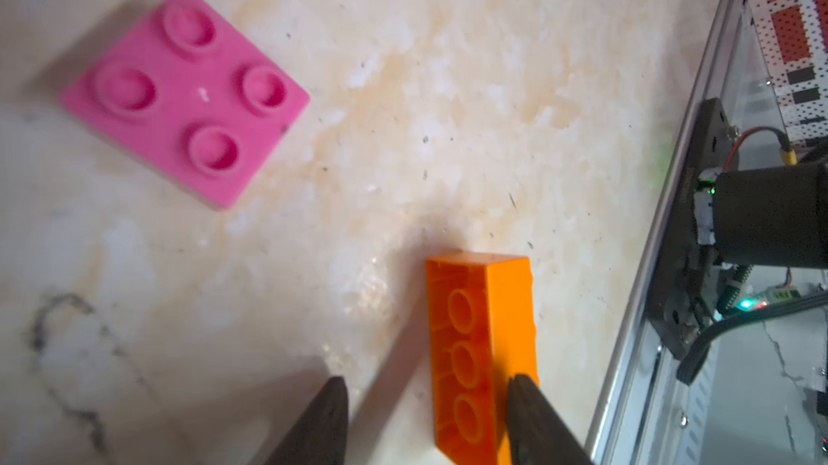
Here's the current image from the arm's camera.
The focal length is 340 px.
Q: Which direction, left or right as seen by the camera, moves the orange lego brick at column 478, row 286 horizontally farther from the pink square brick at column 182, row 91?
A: Right.
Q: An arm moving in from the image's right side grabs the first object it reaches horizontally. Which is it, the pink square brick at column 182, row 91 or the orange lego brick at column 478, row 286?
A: The orange lego brick.
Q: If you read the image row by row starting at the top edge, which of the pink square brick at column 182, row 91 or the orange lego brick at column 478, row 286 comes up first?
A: The pink square brick.
